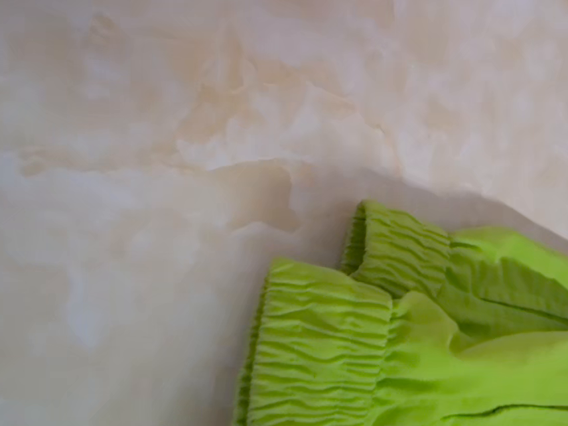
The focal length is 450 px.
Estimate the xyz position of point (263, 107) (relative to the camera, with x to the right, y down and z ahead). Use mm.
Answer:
(-7, -41, 193)

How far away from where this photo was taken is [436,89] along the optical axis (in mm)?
215

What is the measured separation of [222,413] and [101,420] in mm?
45

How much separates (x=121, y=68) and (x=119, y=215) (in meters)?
0.05

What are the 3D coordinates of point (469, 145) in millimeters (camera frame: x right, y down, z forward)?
(99, -34, 223)

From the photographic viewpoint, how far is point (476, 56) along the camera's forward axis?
0.724ft

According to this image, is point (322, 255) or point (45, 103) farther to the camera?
point (322, 255)

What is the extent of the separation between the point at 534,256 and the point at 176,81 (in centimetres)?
19.7

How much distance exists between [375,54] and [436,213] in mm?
80

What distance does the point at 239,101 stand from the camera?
19.1 centimetres

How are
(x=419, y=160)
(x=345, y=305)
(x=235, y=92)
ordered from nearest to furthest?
(x=345, y=305) → (x=235, y=92) → (x=419, y=160)

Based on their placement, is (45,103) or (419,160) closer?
(45,103)

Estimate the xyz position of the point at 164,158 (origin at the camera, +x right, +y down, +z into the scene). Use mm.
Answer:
(-44, -19, 185)

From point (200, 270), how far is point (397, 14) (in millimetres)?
141

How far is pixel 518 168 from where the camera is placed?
234 millimetres

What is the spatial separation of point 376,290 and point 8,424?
0.453 feet

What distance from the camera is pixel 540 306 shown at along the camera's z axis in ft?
0.76

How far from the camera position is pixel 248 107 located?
0.629 ft

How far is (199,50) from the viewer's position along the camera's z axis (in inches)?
7.29

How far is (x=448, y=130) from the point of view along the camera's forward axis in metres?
0.22

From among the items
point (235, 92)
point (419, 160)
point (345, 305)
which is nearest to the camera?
point (345, 305)

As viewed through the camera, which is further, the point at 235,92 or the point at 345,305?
the point at 235,92

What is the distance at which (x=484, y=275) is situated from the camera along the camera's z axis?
0.719 ft
